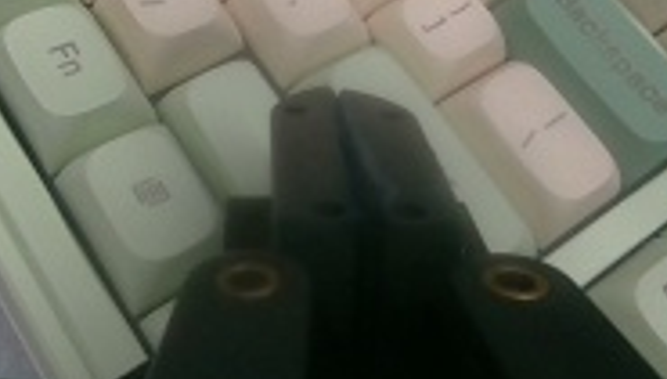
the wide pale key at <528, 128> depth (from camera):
12 cm.
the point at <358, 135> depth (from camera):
9 cm.
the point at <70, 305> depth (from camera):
10 cm.
